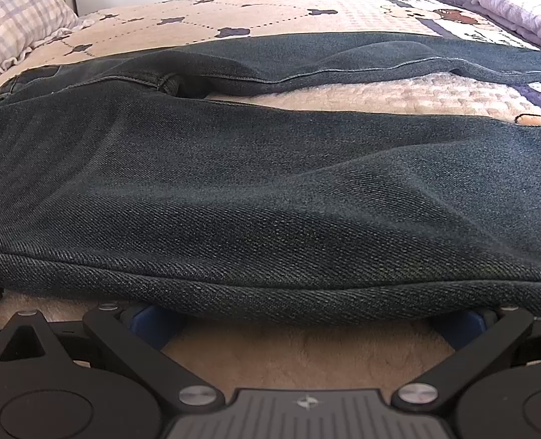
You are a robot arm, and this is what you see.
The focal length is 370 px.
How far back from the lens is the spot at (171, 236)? About 147 millimetres.
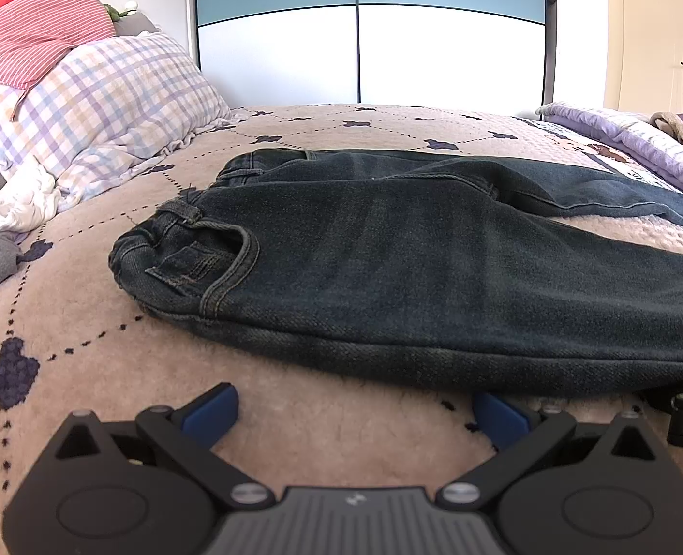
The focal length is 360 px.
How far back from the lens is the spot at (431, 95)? About 1460 millimetres.
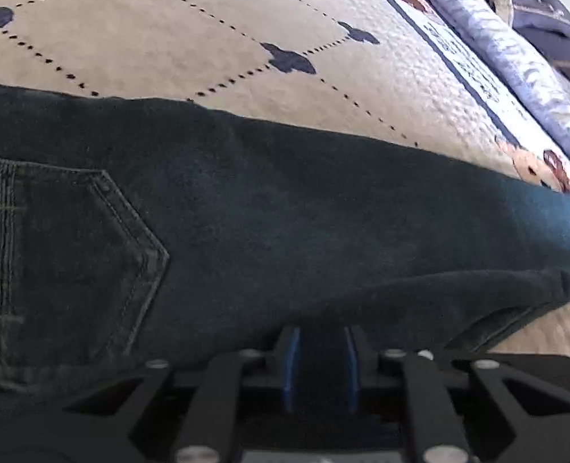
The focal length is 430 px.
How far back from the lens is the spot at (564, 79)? About 794 millimetres.
